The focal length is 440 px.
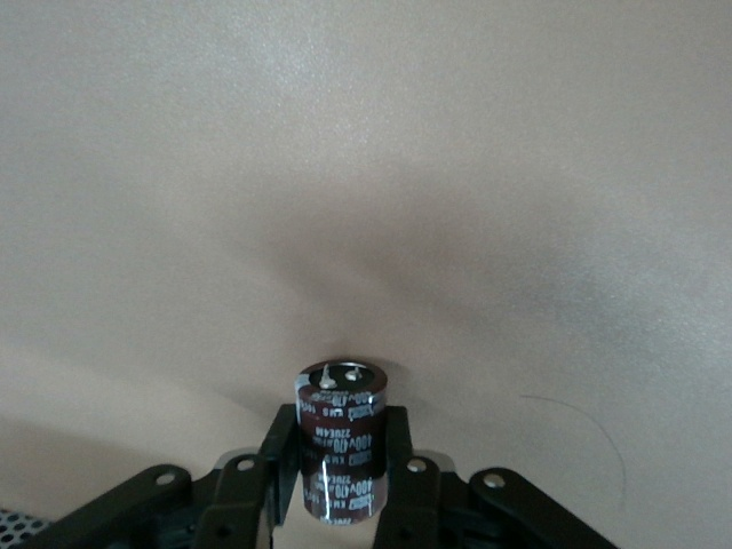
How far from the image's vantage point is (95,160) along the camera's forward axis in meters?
0.15

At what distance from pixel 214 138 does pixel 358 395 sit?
3.87 inches

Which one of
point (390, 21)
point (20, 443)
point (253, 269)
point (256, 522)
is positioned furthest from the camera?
point (20, 443)

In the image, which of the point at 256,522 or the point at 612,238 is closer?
the point at 256,522

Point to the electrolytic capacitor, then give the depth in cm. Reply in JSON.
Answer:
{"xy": [340, 438], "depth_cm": 13.4}

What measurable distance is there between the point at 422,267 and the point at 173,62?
0.357 ft

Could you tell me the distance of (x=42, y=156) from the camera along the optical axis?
0.15 meters

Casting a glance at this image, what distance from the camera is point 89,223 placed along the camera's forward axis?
0.524 ft

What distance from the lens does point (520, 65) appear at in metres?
0.14

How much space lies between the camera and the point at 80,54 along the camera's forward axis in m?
0.15

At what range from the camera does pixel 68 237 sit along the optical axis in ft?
0.53

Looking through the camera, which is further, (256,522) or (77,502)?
(77,502)

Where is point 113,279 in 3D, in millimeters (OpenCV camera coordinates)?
(-96, 0, 164)

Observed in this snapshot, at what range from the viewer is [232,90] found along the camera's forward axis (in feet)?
0.48

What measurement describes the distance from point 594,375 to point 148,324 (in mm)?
170

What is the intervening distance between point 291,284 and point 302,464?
62mm

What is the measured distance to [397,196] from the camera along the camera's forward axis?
0.15 m

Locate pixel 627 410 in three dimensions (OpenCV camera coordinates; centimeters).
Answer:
(9.9, 5.0, 16.9)
